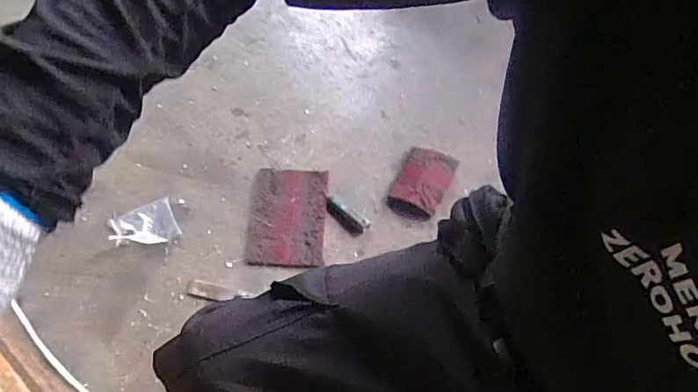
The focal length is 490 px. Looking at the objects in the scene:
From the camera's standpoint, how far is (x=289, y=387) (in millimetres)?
471

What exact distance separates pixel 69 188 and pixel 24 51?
0.204 feet

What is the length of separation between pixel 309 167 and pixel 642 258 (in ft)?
2.742

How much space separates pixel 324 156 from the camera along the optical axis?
1.068 m

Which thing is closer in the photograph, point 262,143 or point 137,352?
point 137,352

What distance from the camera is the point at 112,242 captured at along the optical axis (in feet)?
3.191

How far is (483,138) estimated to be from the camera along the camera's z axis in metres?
1.040

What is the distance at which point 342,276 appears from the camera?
21.43 inches

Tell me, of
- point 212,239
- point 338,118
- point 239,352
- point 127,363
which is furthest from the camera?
point 338,118

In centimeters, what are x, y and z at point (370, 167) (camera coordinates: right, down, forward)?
(4.6, -6.1, 105.1)

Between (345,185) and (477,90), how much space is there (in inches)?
14.41

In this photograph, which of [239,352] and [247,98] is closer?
[239,352]

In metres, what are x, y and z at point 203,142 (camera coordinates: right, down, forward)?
(-0.318, -0.116, 1.077)

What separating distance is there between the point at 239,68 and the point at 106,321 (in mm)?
593

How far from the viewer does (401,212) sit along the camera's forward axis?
996 millimetres

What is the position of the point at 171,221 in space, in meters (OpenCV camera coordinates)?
(-0.359, 0.053, 0.999)

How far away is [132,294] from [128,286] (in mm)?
20

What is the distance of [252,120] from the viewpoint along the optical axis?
43.00 inches

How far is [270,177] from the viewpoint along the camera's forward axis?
1.041 meters

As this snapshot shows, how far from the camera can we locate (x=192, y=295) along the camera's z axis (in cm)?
93.5

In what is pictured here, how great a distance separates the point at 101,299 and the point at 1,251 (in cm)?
80.9

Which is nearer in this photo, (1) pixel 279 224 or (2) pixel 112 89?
(2) pixel 112 89

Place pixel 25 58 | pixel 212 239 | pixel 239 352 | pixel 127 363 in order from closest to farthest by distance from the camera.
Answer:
1. pixel 25 58
2. pixel 239 352
3. pixel 127 363
4. pixel 212 239
